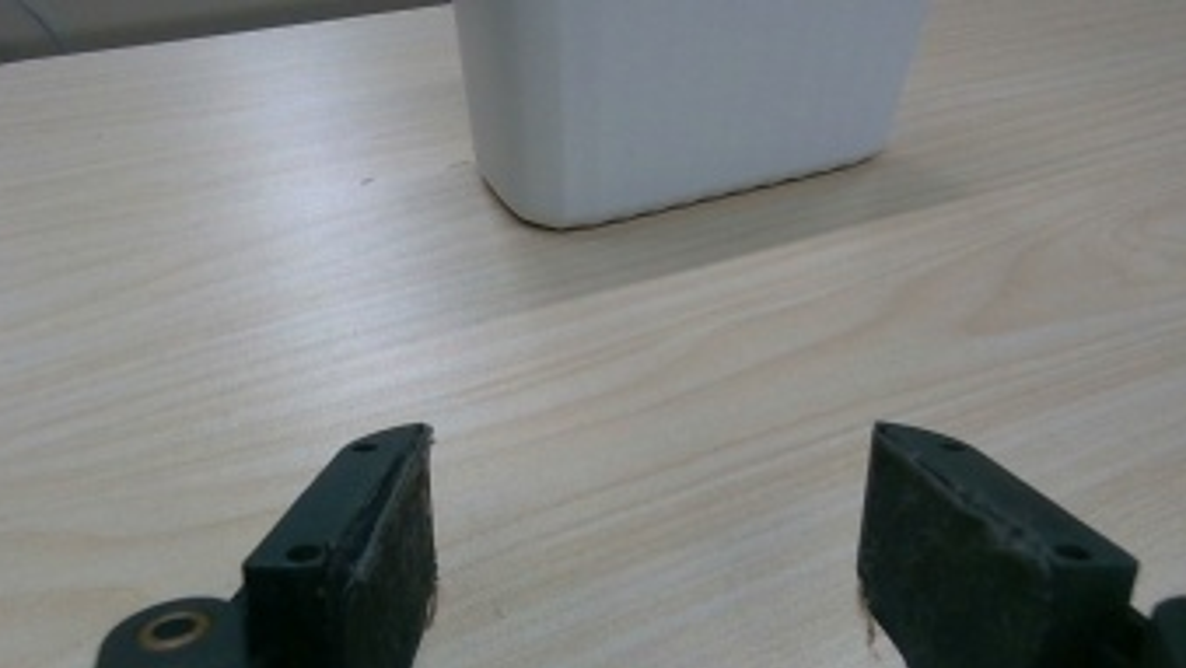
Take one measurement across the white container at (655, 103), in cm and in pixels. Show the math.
Real size ~ 14.0 cm
Edge pixels: (470, 113), (893, 113)
Size in the image = 893 - 470 = 423 px
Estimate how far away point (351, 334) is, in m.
0.198
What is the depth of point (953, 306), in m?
0.207
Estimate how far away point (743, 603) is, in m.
0.139
